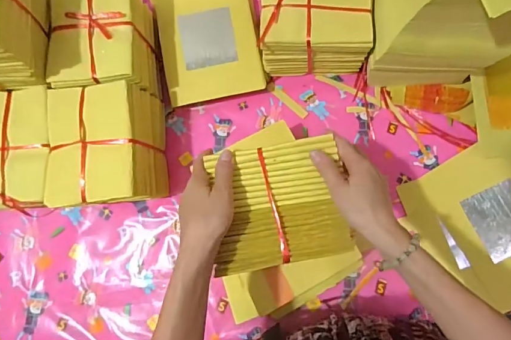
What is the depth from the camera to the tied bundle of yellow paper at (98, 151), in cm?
57.8
